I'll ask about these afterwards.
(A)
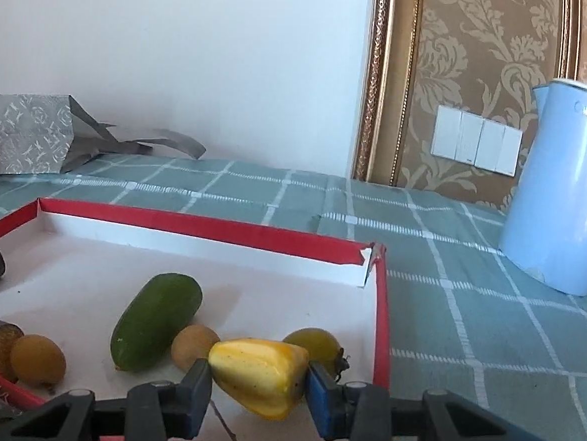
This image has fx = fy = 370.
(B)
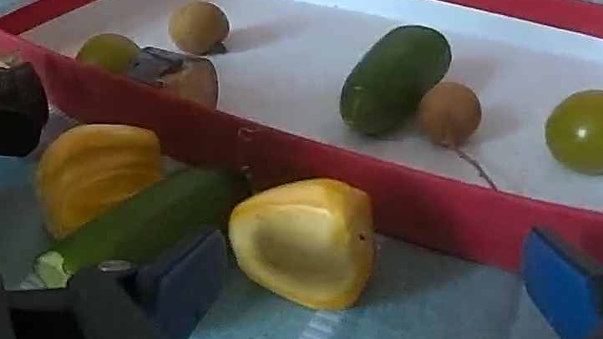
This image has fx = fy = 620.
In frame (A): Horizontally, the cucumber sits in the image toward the left.
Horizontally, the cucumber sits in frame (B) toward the right.
